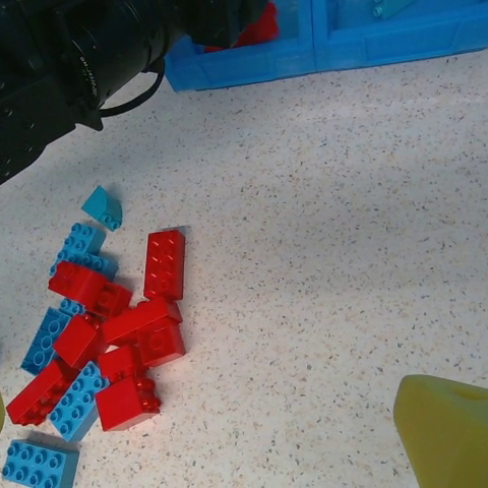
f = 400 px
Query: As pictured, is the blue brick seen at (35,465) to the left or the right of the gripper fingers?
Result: left
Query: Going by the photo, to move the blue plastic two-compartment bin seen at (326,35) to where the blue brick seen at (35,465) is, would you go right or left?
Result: left
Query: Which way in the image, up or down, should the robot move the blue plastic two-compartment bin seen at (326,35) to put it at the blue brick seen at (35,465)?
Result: down
